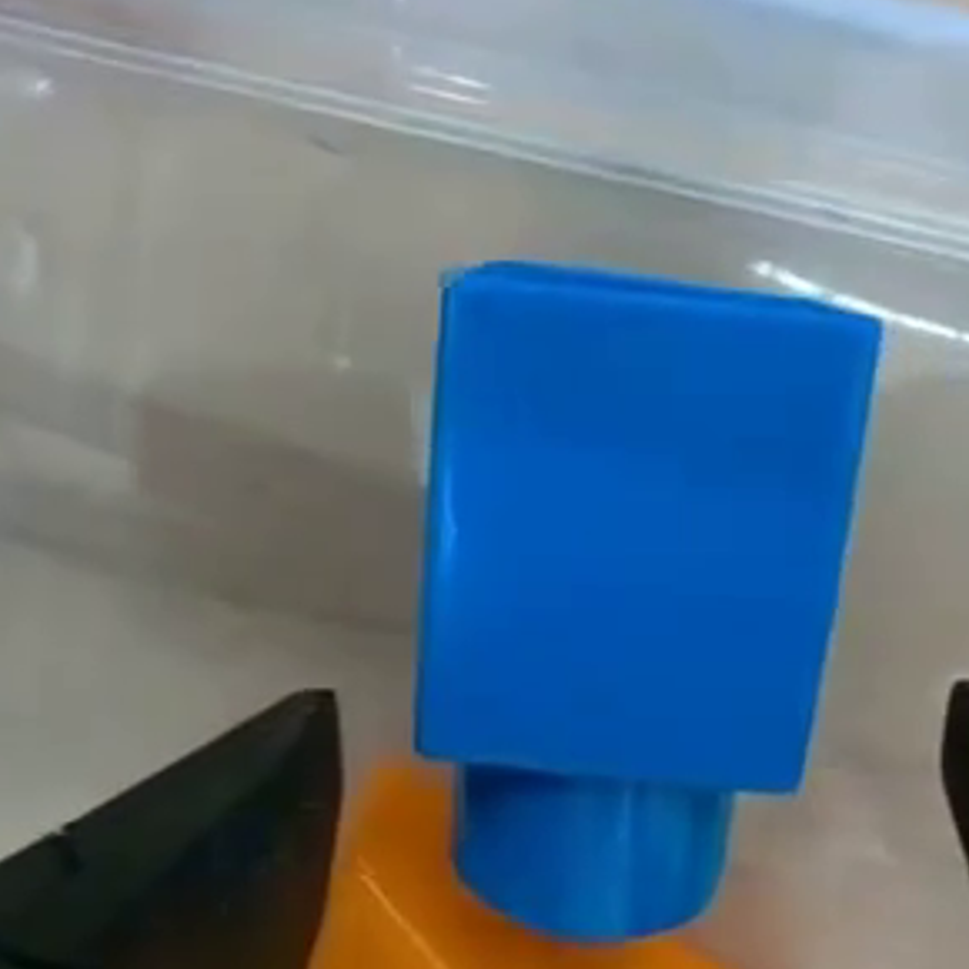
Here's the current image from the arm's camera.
[request] The blue block — real length? Answer in a sentence.
[reply] In real life, the blue block is about 0.057 meters long.
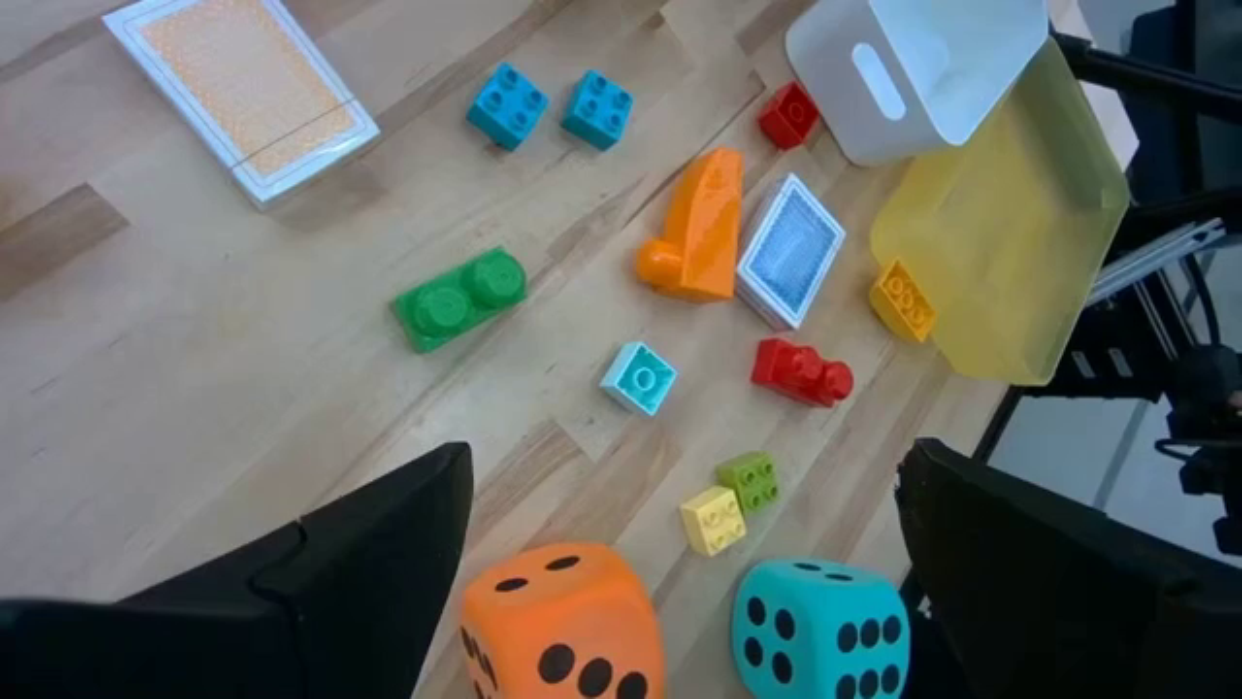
[request] The red block seen at 796,371 — real length? Answer in a sentence.
[reply] In real life, the red block seen at 796,371 is about 0.066 meters long.
